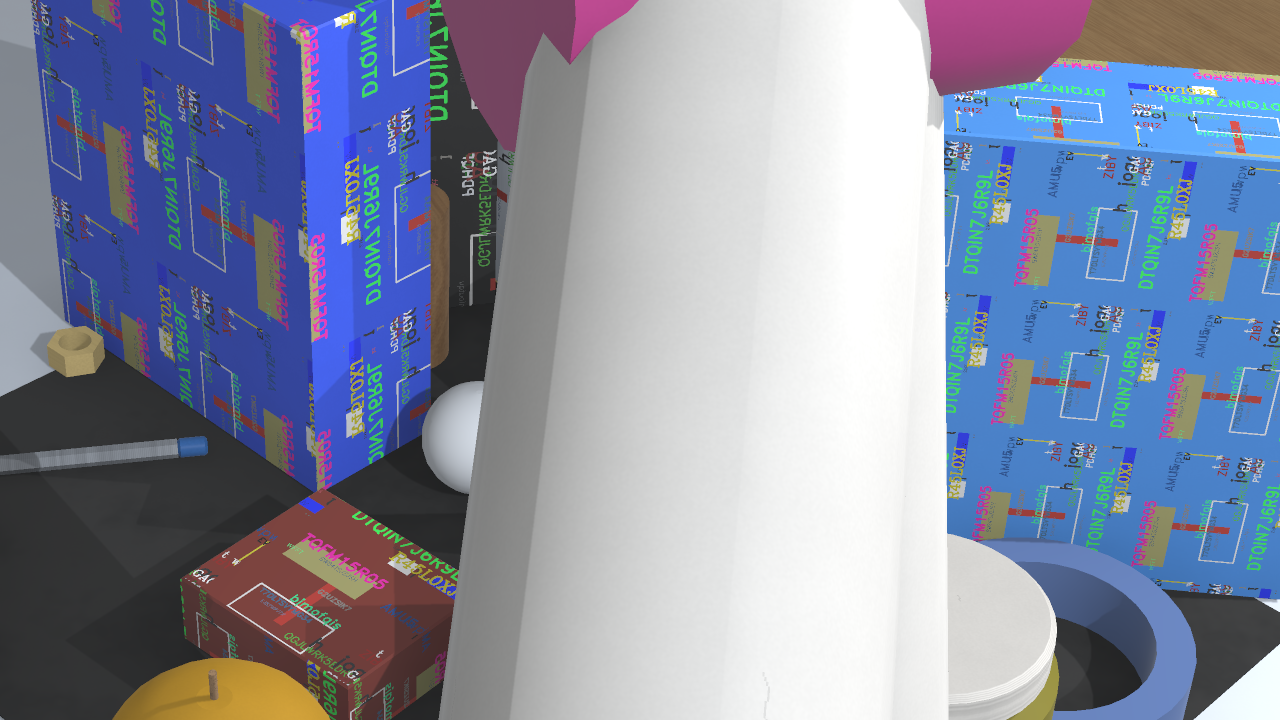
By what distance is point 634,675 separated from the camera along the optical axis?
368 mm

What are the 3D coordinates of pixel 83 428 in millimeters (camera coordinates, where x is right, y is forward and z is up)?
(-216, 957, -27)

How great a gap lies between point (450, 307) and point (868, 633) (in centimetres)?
65.9

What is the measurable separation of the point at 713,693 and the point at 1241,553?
569 millimetres

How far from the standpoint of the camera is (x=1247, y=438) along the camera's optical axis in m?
0.866

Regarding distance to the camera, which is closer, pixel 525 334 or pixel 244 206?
pixel 525 334

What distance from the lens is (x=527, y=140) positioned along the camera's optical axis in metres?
0.429

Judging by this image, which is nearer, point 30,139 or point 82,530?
point 82,530

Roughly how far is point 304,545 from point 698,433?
1.635ft

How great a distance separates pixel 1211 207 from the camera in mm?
813

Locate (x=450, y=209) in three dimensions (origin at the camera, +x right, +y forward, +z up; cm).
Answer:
(-7.7, 100.5, 6.1)

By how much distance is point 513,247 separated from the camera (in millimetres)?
420

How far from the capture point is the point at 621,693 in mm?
367

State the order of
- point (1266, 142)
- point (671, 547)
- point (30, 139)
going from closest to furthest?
point (671, 547) < point (1266, 142) < point (30, 139)

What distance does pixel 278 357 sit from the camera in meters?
0.909

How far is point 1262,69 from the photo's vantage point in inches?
104.61

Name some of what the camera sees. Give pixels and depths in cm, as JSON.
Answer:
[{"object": "box", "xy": [328, 608], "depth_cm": 83.7}]

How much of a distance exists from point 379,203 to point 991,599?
28.5cm
